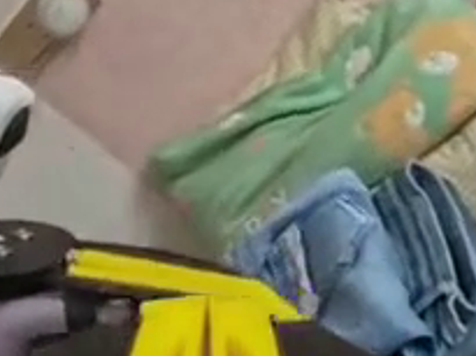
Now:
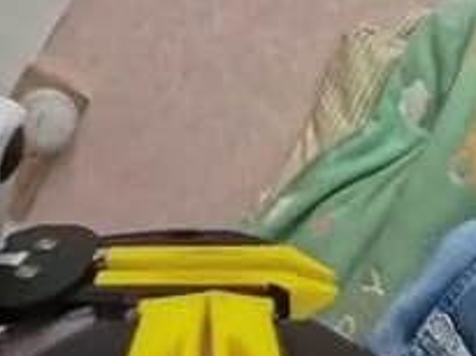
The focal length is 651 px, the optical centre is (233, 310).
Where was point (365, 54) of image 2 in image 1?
[330, 15]
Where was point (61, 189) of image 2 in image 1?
[64, 67]
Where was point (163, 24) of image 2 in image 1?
out of view
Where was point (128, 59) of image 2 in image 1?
out of view
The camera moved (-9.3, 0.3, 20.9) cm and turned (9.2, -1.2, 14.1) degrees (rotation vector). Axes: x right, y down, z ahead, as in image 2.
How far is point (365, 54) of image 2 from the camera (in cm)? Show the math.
In image 1: (330, 15)
Lens distortion: too large to triangulate
Depth ~ 79.1 cm
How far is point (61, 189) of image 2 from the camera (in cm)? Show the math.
In image 1: (64, 67)
Lens distortion: too large to triangulate
Depth ~ 79.6 cm
